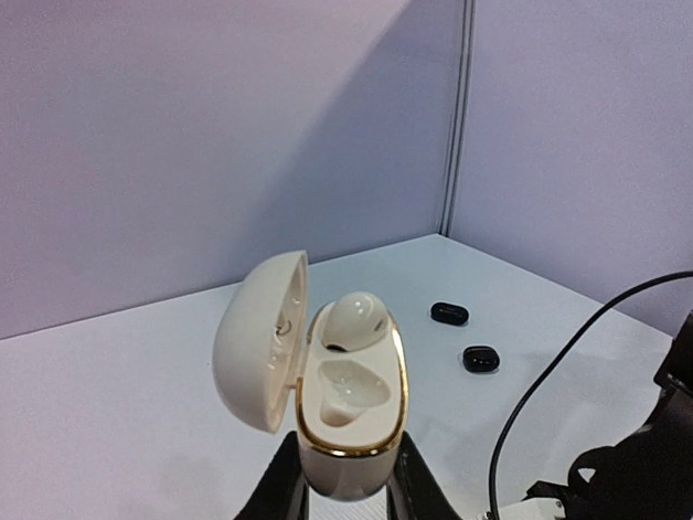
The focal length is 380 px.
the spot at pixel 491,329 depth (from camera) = 61 cm
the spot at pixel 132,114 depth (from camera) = 48 cm
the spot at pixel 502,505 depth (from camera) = 30 cm
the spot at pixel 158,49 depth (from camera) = 46 cm
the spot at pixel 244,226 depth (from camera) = 68 cm
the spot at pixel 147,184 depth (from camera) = 54 cm
